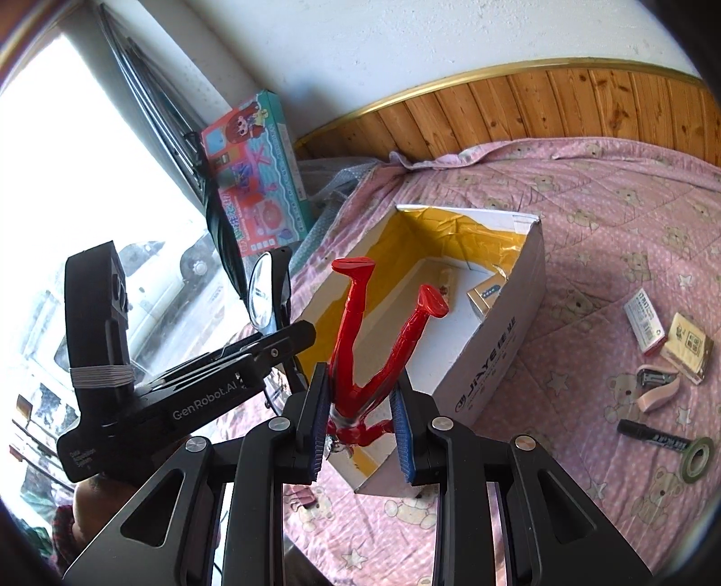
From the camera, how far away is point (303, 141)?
88.1 centimetres

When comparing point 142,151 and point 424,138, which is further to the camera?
point 142,151

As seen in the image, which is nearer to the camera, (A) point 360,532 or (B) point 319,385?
(B) point 319,385

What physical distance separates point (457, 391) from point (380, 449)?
0.156m

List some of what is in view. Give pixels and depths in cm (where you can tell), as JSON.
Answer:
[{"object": "bed", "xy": [586, 203], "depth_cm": 34.5}, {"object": "black marker", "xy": [654, 436]}, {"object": "white-and-red small carton", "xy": [645, 320]}, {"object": "tan packet", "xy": [687, 347]}, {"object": "pink stapler", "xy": [658, 388]}]

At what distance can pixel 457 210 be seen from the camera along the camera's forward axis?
0.328 meters

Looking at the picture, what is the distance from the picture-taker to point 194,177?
0.802 metres

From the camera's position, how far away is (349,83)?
59.9 cm

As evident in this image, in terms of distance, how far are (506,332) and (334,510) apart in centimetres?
29.0

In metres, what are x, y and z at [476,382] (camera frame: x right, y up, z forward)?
(0.109, -0.076, 0.231)

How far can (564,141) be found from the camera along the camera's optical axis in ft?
1.298

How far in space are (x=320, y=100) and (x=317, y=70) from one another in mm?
112

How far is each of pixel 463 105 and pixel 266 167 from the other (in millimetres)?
574

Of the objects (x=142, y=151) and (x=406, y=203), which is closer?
(x=406, y=203)

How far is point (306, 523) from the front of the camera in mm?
271

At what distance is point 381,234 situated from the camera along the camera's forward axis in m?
0.413

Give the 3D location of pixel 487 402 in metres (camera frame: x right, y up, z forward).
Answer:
(0.145, -0.115, 0.272)

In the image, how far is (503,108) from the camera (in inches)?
17.26
